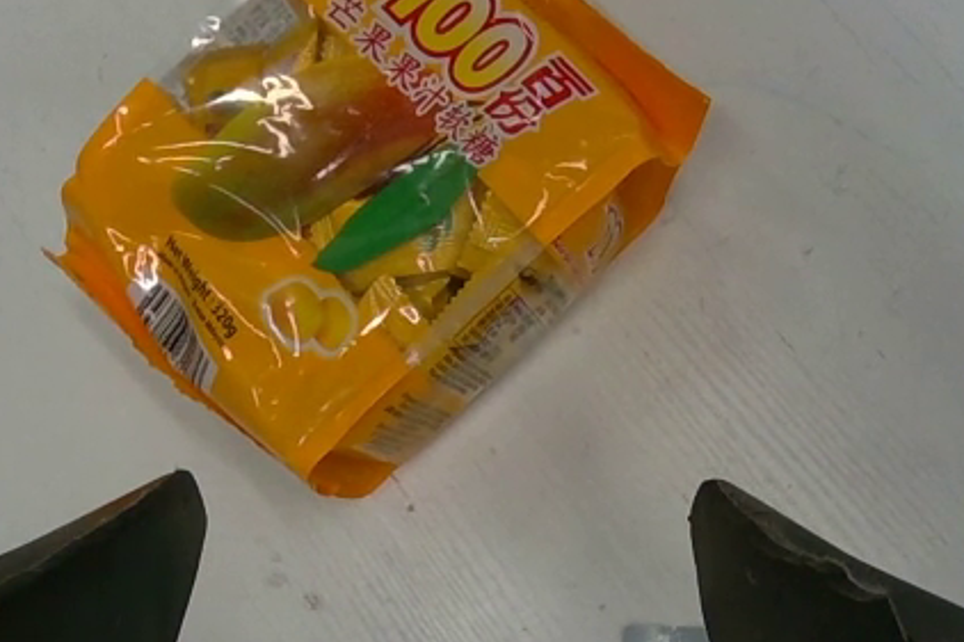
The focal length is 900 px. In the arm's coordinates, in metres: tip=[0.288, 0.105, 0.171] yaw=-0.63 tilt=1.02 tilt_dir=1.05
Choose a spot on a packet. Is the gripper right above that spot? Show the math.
Packet: pixel (394, 158)
Where the gripper would land: (540, 508)
Offset right in the image ≈ -0.037 m
Offset up in the image ≈ 0.100 m
Image right, in the arm's axes = (cos(yaw), sin(yaw)) = (cos(-0.63), sin(-0.63)) = (0.808, -0.589)
Image up, in the arm's axes = (-sin(yaw), cos(yaw)) = (0.589, 0.808)
Move = offset right * image right + offset up * image up = -0.037 * (0.808, -0.589) + 0.100 * (0.589, 0.808) = (0.029, 0.103) m
New position = tip + move = (0.288, 0.105) + (0.029, 0.103) = (0.317, 0.208) m
Distance to move = sqrt(0.029^2 + 0.103^2) = 0.107 m
Lined up (within 0.02 m)? 0.107 >= 0.02, so no
